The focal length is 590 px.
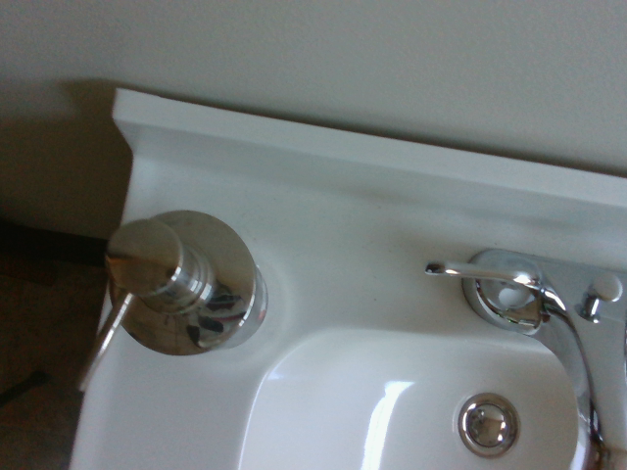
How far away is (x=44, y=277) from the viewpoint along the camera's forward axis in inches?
49.36

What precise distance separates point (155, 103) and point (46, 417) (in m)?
1.07

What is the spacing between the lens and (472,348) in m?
0.41

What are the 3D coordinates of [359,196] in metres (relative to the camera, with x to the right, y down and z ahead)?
(0.032, -0.024, 0.423)

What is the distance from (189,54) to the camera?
336 mm

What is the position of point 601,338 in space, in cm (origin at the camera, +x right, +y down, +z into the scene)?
(16.8, 6.4, 35.2)

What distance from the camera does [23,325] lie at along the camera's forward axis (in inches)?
49.40

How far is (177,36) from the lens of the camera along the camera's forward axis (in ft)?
1.05

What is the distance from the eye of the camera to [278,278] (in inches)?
16.26

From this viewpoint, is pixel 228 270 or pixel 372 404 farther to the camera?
pixel 372 404

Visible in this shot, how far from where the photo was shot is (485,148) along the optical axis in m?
0.40

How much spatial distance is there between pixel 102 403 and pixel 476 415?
250 mm

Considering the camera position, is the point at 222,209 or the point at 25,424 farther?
the point at 25,424

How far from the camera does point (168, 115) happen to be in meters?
0.37

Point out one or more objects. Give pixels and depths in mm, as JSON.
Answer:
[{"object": "raised backsplash lip", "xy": [342, 148], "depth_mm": 376}]

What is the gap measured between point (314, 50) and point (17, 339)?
116.8 centimetres

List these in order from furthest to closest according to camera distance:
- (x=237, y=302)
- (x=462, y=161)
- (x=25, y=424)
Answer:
(x=25, y=424)
(x=462, y=161)
(x=237, y=302)

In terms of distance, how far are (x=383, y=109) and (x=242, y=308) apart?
166 millimetres
